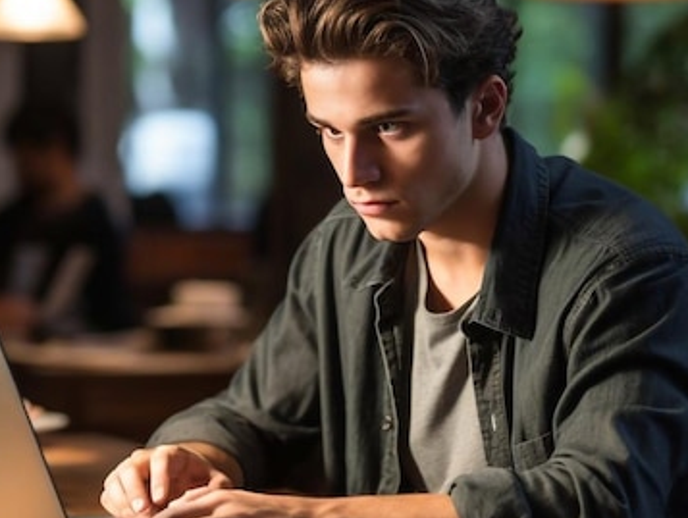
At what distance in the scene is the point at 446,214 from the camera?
3.87m

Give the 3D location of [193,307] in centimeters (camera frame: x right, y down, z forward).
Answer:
(-50, 16, 1001)

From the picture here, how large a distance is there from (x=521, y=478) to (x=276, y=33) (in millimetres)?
747

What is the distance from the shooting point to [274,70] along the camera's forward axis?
3.91m

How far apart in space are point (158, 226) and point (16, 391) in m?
14.3

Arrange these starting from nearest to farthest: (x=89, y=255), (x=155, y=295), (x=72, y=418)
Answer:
1. (x=72, y=418)
2. (x=89, y=255)
3. (x=155, y=295)

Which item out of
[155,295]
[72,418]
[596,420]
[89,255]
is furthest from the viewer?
[155,295]

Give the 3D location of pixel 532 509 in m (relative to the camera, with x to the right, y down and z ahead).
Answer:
(0.20, 0.27, 3.23)

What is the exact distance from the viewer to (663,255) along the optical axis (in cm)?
360

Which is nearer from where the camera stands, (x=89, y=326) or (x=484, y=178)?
(x=484, y=178)

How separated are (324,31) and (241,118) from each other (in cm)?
1493

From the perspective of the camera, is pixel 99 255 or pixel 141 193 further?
pixel 141 193

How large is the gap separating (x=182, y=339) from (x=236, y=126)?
9.80m

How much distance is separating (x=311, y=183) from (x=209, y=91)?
10.2 metres

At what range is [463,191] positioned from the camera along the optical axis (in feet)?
12.5

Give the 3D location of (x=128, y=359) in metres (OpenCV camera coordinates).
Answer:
(-0.62, 0.29, 8.53)

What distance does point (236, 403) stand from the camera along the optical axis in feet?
13.9

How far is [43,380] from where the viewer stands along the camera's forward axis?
833 centimetres

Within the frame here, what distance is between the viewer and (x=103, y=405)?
822cm

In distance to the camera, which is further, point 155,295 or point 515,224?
point 155,295

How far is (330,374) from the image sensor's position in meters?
4.14

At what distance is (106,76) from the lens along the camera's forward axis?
1794cm

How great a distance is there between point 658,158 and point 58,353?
2601 mm
